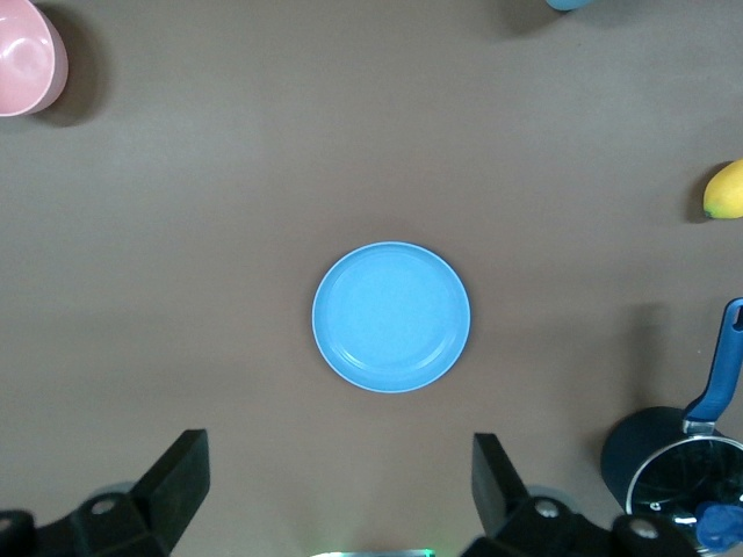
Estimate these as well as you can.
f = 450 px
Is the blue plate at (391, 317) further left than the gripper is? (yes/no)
No
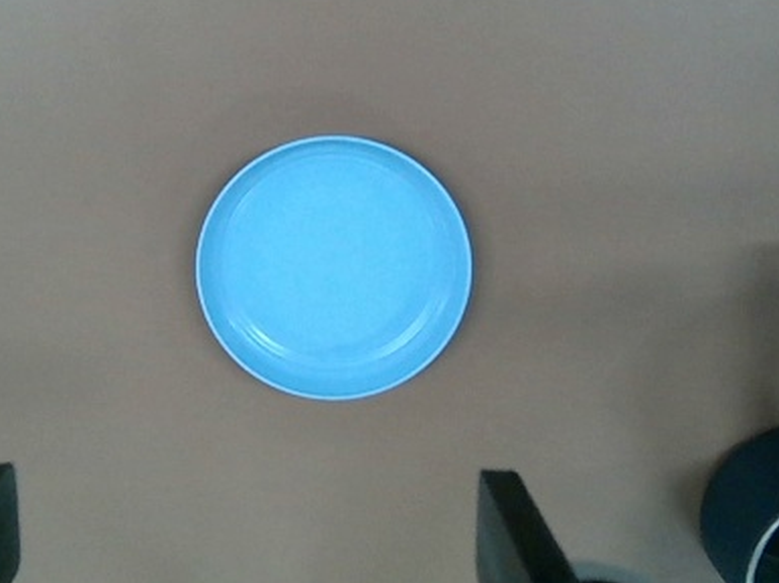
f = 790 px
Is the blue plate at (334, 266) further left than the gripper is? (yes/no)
No
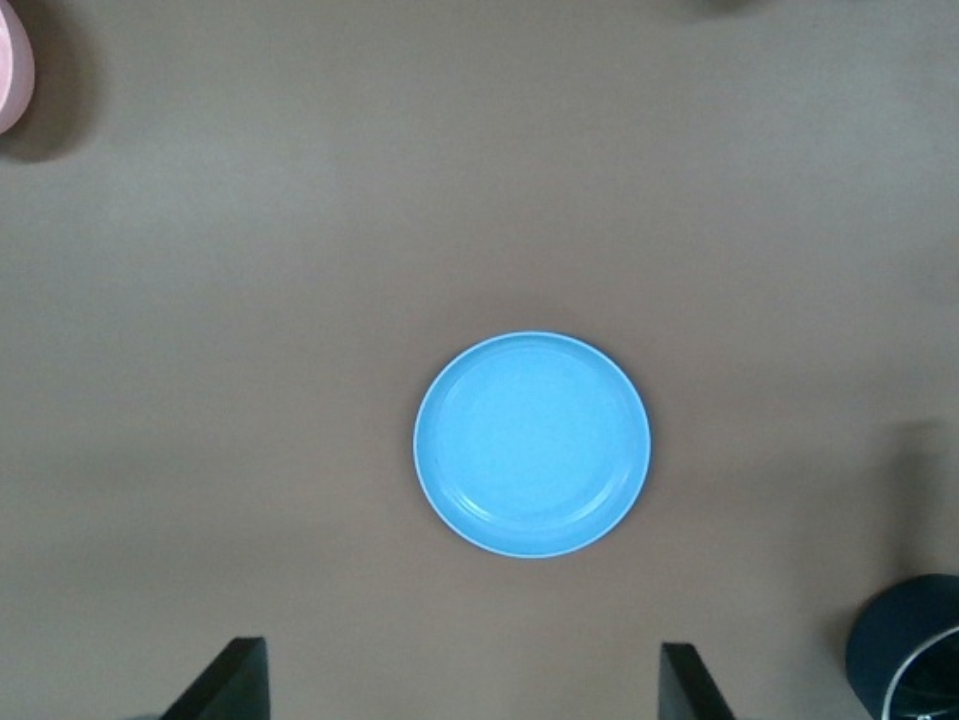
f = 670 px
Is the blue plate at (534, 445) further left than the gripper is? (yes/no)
No
